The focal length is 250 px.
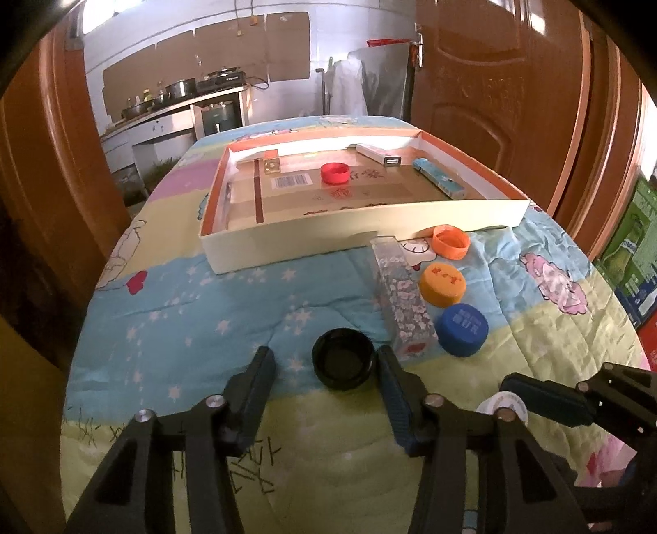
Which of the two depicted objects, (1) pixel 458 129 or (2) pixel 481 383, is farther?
(1) pixel 458 129

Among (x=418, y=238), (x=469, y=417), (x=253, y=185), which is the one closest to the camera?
(x=469, y=417)

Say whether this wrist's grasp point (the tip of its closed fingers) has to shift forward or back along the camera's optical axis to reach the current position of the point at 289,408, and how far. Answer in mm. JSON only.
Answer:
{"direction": "back", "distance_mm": 23}

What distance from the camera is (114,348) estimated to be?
12.0 centimetres

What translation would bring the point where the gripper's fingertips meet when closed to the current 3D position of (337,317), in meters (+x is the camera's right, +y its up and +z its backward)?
(0.007, 0.018, -0.011)

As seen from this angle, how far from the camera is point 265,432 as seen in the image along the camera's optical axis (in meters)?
0.10

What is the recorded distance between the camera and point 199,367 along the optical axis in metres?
0.12

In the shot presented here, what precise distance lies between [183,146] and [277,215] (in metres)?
1.86

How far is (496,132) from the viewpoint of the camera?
50.2cm

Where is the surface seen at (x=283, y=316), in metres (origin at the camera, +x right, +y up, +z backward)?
(-0.024, -0.017, -0.142)

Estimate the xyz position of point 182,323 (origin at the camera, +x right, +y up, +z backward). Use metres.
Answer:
(-0.088, -0.023, -0.137)

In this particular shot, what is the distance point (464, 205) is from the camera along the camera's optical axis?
0.558 ft

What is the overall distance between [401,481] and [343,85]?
1580 mm

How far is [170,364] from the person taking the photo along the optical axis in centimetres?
11.8

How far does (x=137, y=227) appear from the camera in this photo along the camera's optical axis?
212mm

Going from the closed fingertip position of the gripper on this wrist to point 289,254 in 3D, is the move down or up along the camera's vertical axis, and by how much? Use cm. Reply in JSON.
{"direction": "up", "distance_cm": 5.7}

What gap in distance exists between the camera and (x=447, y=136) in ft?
2.45

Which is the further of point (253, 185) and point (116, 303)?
point (253, 185)

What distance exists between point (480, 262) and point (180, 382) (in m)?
0.22

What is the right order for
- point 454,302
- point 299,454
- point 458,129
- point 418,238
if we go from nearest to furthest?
point 299,454 < point 454,302 < point 418,238 < point 458,129

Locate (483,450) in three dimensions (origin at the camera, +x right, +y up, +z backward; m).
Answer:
(0.054, -0.056, -0.060)

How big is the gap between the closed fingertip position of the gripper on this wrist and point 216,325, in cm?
6.5

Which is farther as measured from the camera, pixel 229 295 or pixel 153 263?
pixel 153 263

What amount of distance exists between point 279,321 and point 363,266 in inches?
2.62

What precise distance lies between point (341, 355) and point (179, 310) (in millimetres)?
107

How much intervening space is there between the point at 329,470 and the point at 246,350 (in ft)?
0.24

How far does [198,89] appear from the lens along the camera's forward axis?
1.03 meters
